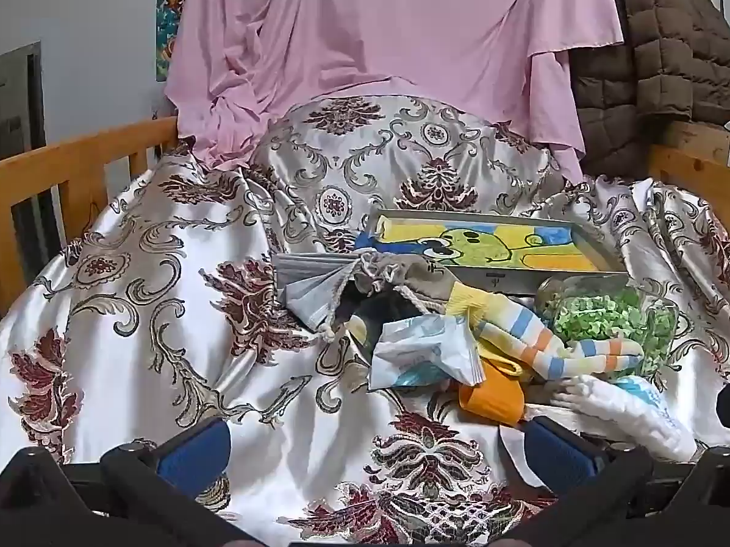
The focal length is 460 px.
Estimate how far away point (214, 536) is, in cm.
6.2
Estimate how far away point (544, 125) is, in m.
0.951
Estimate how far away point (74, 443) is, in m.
0.232
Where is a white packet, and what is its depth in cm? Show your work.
Position in the image: (427, 348)
Endpoints: (373, 353), (477, 348)
Apparent span = √((477 - 373)² + (353 - 348)²) = 104 px
True span ≈ 7.2 cm
Depth = focal length × true span / apparent span = 460 × 7.2 / 104 = 31.8 cm
